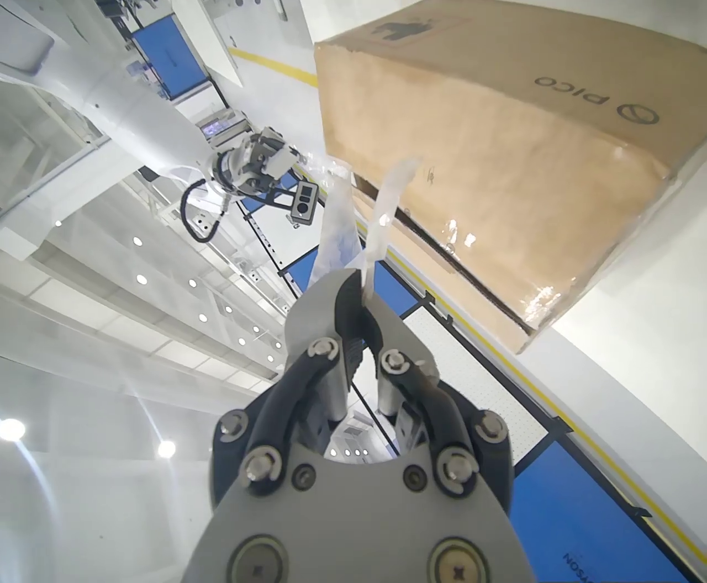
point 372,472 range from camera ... 2.4 inches.
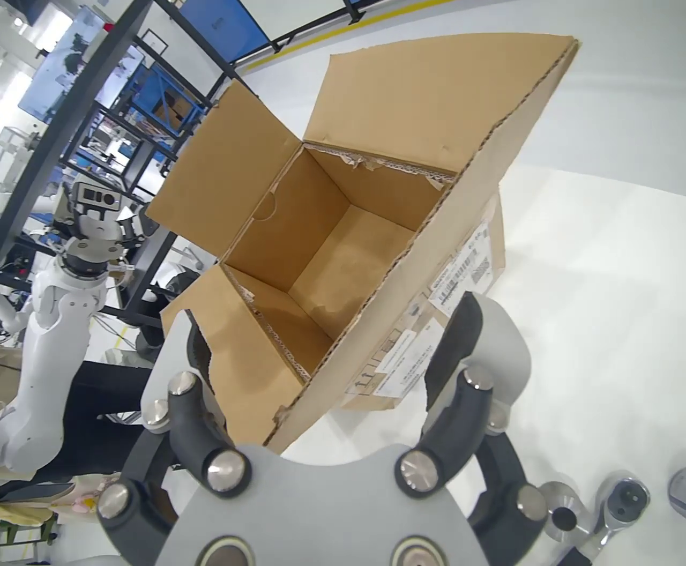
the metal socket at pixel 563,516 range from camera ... 7.5 inches.
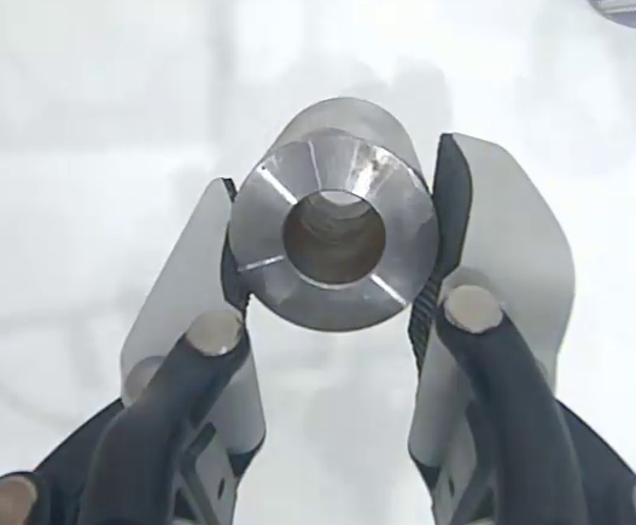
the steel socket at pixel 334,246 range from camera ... 4.3 inches.
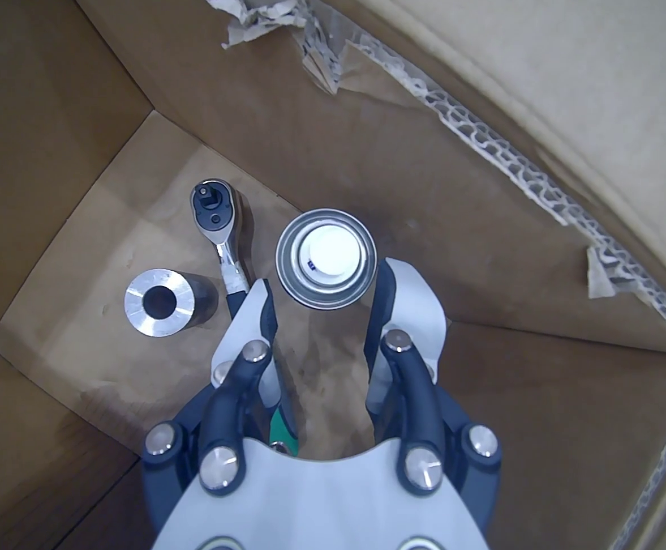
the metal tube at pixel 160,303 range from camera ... 6.3 inches.
